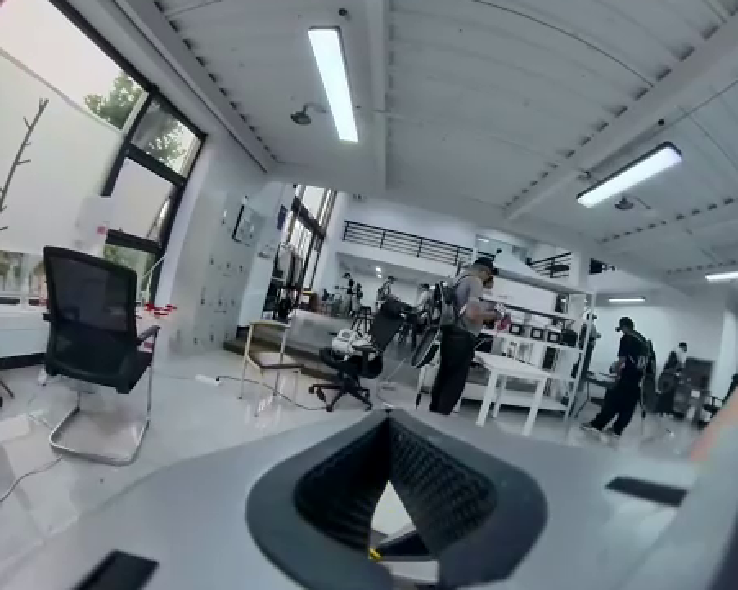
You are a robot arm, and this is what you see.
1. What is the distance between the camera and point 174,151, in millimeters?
Looks like 2201 millimeters.
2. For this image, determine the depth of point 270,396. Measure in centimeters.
I'd say 211.6 centimeters.
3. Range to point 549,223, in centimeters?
Point 549,223 sits about 326.1 centimeters away.
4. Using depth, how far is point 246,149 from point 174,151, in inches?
I'd say 39.2 inches.
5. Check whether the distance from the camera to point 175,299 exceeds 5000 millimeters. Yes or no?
no
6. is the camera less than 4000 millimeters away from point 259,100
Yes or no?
yes
